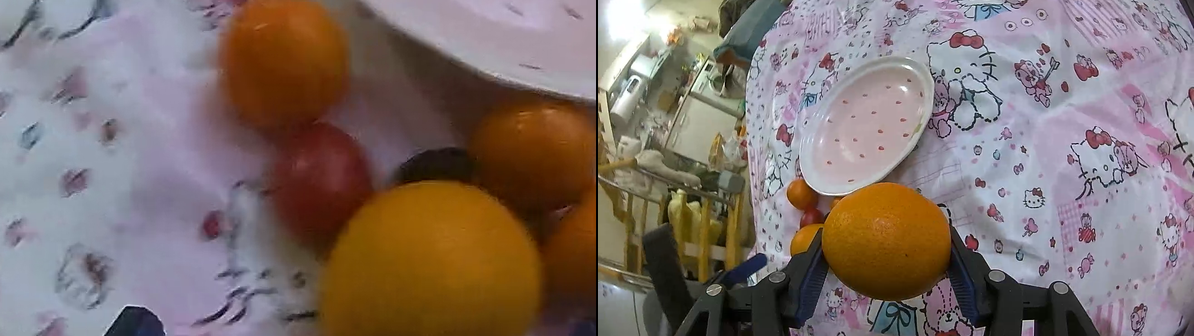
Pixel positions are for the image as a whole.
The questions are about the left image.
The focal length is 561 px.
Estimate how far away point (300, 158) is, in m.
0.17
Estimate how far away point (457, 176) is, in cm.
17.8
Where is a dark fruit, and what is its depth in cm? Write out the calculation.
Pixel: (434, 165)
Edges: (399, 166), (473, 165)
Apparent span = sqrt((473 - 399)^2 + (166 - 165)^2) = 74 px
Physical span: about 2.5 cm
Depth = focal length * physical span / apparent span = 561 * 2.5 / 74 = 19.0 cm
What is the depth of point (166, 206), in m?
0.16
